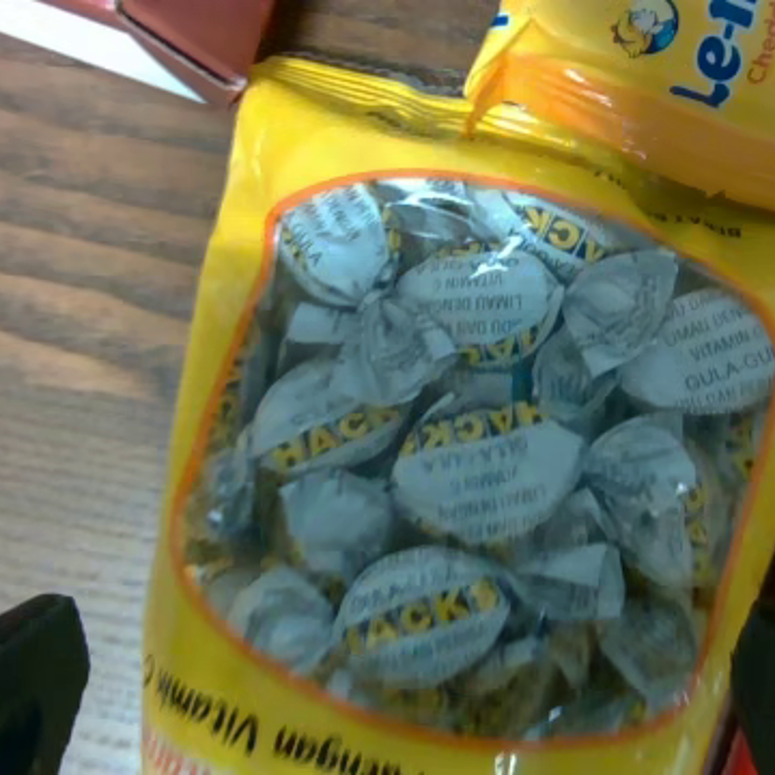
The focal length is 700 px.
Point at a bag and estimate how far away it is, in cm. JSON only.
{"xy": [515, 345], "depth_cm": 10.3}
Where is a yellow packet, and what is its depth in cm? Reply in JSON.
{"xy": [715, 85], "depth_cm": 10.3}
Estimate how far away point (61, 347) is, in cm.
13.9
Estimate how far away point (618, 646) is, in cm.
9.9
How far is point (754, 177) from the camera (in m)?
0.107
